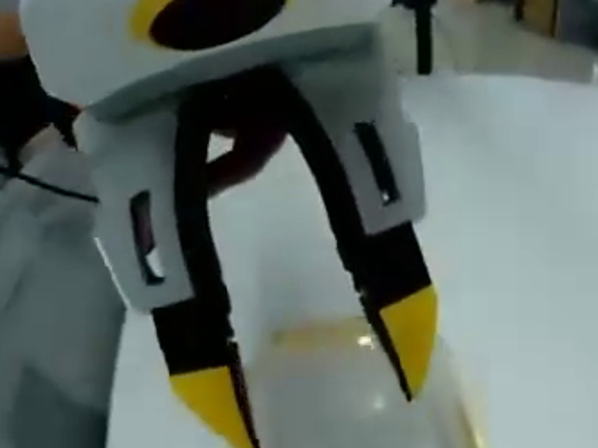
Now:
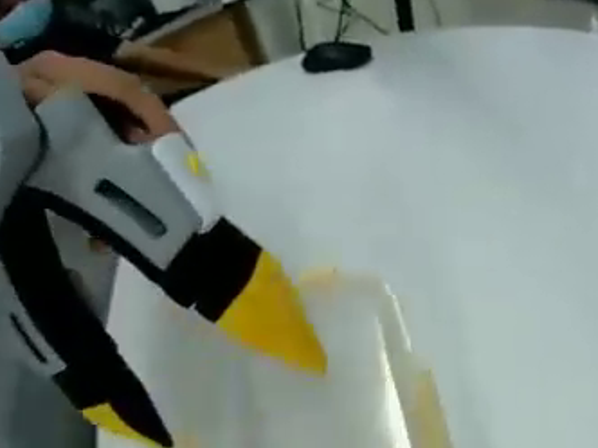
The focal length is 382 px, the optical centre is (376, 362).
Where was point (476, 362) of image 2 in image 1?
[494, 400]
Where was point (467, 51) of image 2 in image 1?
[483, 95]
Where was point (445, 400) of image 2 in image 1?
[466, 434]
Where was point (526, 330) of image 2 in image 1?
[540, 372]
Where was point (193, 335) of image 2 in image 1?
hidden
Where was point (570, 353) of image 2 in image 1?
[577, 394]
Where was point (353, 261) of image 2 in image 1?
hidden
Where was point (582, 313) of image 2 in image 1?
[589, 358]
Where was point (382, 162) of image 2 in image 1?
hidden
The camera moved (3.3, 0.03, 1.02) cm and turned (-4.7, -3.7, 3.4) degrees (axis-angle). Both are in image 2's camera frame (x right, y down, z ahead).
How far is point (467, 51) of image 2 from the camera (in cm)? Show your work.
Same point in image 1: (483, 95)
Lens distortion: too large to triangulate
Depth ≈ 39.6 cm
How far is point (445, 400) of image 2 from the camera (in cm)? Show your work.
Same point in image 1: (466, 434)
Lens distortion: small
Corrected for the turn = (466, 434) rotated by (4.7, 3.7, -3.4) degrees = (495, 397)
Disparity in x = 495 − 445 = 50 px
Pixels from centre = 495 − 376 = 119 px
Depth = (focal length × move right − pixels from centre × move ahead) ÷ disparity = (382 × 3.3 − 119 × 1.02) ÷ 50 = (1260.6 − 121.38) ÷ 50 = 1139.22 ÷ 50 = 22.8 cm
